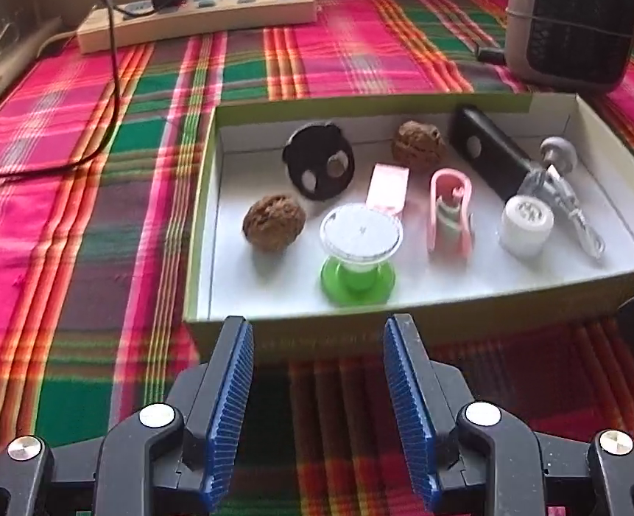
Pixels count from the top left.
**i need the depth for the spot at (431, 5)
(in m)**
It's roughly 0.470 m from the lens.

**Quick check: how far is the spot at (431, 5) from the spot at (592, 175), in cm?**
My estimate is 33.0 cm.

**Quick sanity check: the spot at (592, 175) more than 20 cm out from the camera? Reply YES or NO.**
YES.

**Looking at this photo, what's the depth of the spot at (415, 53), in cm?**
It's roughly 37.3 cm from the lens.

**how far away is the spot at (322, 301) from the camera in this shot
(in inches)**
Approximately 8.0 in.

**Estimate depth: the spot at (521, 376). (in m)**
That's 0.178 m.

